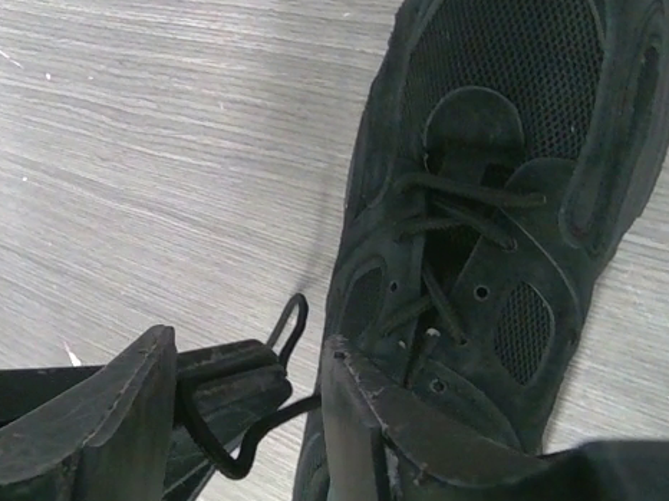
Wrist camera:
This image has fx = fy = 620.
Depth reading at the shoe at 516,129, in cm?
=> That's 17.6 cm.
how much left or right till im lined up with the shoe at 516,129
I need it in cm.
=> Roughly 7.6 cm to the right.
